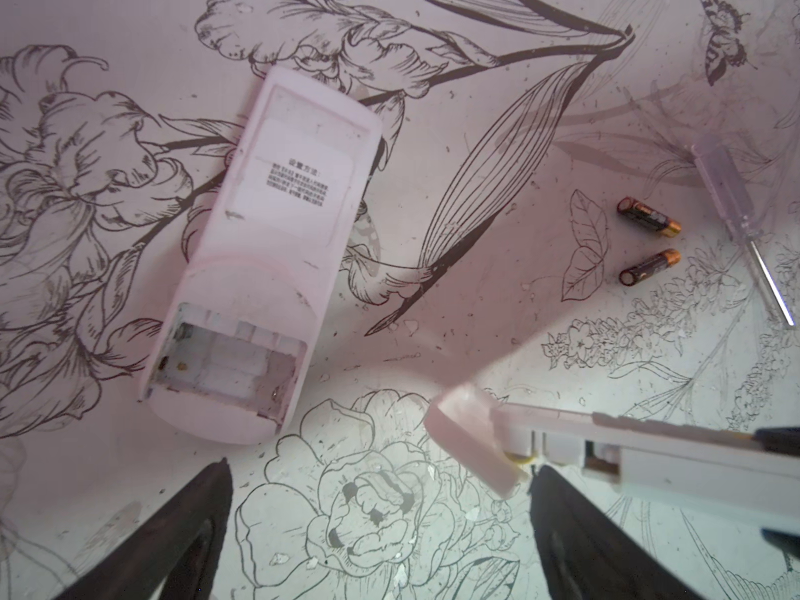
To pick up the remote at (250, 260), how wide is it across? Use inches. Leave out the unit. 2.1
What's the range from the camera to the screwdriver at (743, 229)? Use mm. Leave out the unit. 235
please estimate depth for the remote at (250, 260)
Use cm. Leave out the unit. 13.4
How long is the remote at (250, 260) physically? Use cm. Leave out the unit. 14.6
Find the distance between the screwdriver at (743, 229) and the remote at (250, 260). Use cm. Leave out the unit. 32.3
